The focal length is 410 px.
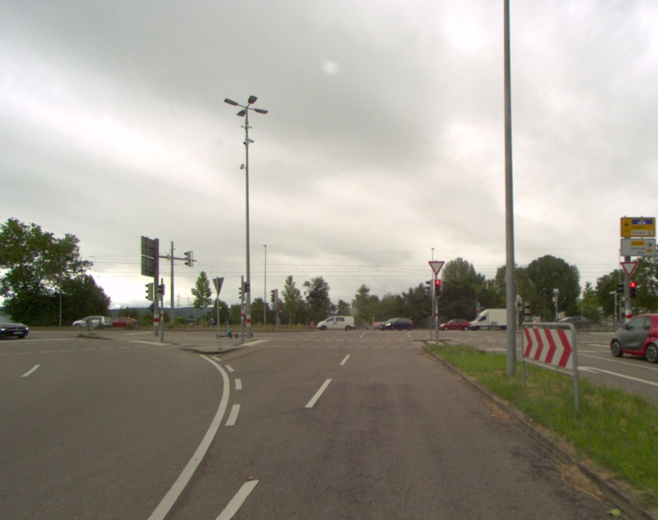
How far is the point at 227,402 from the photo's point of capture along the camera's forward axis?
26.7 feet

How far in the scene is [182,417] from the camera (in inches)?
282

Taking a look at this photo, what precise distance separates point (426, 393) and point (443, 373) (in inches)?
107

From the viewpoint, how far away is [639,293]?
71.0m

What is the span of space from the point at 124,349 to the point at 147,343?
3.70m

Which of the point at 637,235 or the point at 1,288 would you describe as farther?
the point at 1,288

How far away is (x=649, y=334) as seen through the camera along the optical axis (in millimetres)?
11281

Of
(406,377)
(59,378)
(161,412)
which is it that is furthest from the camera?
(59,378)

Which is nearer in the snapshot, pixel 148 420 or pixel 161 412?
pixel 148 420

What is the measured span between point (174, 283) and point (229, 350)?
4706 cm

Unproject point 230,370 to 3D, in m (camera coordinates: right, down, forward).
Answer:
(-2.91, 3.38, 12.59)

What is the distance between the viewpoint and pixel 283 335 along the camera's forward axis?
94.8ft

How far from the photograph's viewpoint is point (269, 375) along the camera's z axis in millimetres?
11417

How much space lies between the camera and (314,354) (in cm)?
1640

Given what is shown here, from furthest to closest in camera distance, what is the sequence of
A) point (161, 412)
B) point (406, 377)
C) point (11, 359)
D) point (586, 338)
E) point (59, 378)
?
point (586, 338)
point (11, 359)
point (59, 378)
point (406, 377)
point (161, 412)

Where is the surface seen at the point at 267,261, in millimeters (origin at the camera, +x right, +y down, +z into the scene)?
(-8547, 481, 62921)

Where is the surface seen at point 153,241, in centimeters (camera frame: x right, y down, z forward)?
(-1102, -95, 2849)

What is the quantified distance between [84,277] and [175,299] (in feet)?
39.2

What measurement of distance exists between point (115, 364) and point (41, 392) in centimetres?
492

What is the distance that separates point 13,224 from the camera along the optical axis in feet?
201

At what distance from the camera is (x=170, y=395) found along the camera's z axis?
356 inches

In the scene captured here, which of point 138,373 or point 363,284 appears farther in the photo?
point 363,284

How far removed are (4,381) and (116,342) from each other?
42.6 ft
